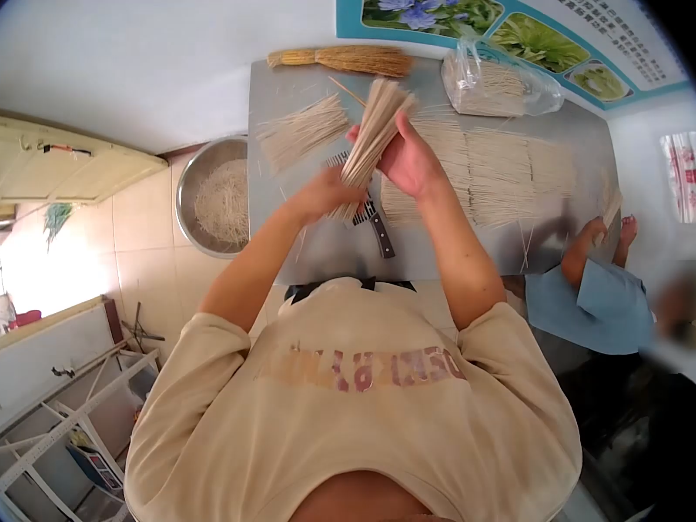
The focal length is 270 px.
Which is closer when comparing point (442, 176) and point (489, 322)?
point (489, 322)

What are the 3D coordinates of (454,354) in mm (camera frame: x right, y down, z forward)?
(154, 131, 345)

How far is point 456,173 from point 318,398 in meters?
0.66

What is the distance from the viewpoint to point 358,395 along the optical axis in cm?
24.6

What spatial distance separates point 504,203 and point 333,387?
0.72 metres

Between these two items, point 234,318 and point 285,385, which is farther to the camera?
point 234,318

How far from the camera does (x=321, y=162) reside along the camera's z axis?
0.67 meters

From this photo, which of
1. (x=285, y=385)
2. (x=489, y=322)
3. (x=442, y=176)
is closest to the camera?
(x=285, y=385)

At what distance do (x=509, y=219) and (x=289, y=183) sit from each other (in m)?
0.67

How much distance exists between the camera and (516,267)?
991 millimetres

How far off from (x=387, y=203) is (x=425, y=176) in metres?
0.31

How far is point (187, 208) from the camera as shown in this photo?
52.57 inches

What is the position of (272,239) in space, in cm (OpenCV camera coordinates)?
(-11.2, -3.2, 38.5)

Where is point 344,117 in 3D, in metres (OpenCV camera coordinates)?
(-0.003, -0.388, 0.649)

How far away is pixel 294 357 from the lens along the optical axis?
31.5cm

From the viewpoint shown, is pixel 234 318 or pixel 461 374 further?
pixel 234 318

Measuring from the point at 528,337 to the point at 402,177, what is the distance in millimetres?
308

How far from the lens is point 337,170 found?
1.379 ft

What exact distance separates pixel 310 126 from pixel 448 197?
448mm

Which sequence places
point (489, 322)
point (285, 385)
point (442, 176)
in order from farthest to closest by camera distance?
point (442, 176), point (489, 322), point (285, 385)

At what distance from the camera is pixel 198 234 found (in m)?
1.37

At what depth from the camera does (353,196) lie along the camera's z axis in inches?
16.96

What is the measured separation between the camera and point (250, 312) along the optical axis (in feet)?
1.28
